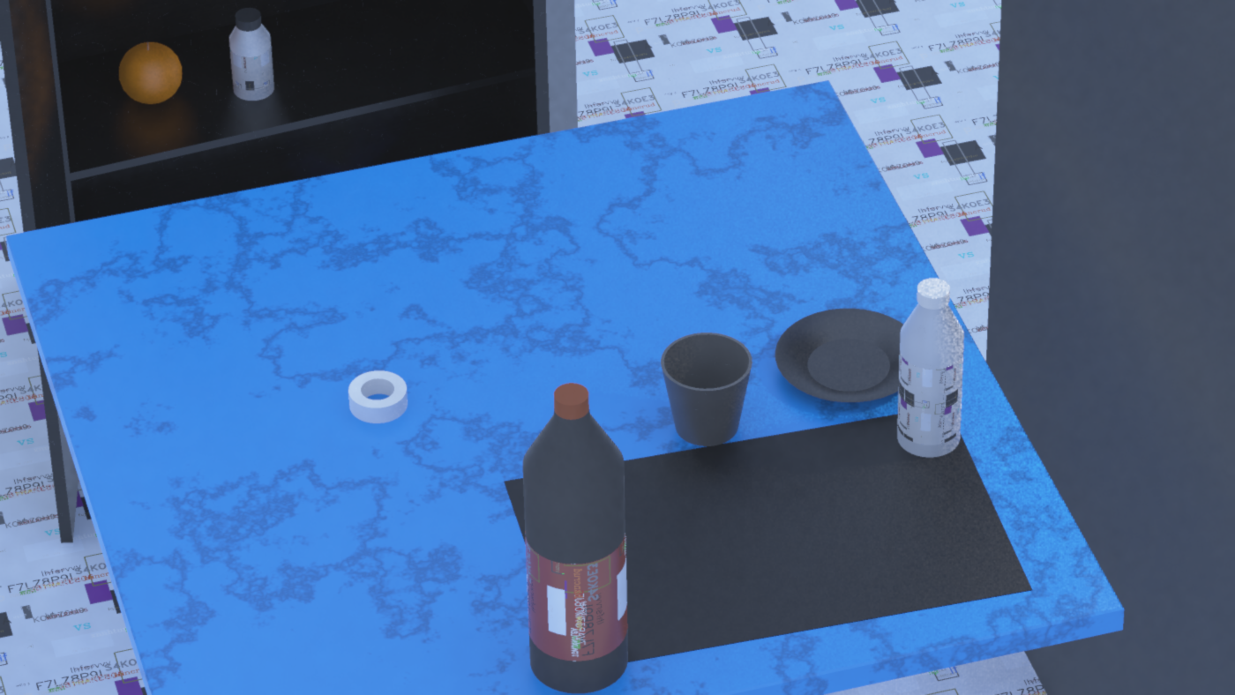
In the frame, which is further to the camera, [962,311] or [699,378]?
[962,311]

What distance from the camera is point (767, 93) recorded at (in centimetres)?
493.7

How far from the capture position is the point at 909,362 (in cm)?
442.8

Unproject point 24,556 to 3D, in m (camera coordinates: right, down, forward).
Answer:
(-0.683, 0.241, 5.504)

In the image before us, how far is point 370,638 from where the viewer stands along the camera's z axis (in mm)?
4310

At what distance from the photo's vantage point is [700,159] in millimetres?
4853

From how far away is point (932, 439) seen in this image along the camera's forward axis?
14.681ft

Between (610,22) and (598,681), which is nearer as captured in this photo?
(598,681)

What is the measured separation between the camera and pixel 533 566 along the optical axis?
417.9cm

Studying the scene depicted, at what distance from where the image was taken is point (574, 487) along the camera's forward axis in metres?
4.10

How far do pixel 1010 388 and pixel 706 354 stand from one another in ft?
2.53

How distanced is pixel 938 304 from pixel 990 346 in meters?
0.87

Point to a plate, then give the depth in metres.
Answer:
(842,354), 4.602 metres

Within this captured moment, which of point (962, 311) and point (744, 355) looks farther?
point (962, 311)

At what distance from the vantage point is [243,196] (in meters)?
4.82

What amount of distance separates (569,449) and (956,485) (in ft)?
1.68

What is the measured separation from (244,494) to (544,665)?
0.39 metres

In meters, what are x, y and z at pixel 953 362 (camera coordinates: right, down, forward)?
(0.311, 0.014, 4.424)
